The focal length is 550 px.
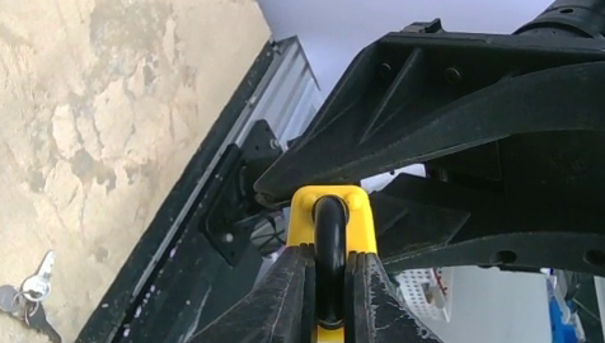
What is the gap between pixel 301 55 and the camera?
2.849ft

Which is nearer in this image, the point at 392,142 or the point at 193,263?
the point at 392,142

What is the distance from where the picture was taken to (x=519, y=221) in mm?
200

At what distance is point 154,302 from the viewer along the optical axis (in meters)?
0.514

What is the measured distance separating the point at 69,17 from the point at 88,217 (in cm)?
17.0

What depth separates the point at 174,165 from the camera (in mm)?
571

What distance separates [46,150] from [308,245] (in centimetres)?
36.5

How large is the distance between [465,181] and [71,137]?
350 mm

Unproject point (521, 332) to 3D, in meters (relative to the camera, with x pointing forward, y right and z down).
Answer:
(2.745, 1.143, 0.837)

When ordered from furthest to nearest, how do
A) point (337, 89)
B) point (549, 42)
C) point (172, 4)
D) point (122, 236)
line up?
point (172, 4), point (122, 236), point (337, 89), point (549, 42)

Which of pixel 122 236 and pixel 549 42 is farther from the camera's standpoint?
pixel 122 236

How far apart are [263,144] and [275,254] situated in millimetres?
141

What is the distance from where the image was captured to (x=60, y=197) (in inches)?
17.58

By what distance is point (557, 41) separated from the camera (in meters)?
0.175

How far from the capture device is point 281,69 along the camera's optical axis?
80.5 centimetres

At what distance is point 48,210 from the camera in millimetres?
436

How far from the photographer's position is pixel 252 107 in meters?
0.718

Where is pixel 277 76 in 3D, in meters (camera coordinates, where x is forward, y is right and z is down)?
(0.791, -0.033, -0.135)

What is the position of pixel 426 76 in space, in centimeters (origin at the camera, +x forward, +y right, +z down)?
(20.2, 4.7, -3.6)

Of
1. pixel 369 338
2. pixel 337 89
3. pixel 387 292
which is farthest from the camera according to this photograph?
pixel 337 89

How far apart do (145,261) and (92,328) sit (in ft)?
0.261

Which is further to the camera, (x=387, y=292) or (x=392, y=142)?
(x=392, y=142)

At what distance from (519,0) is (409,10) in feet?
0.502
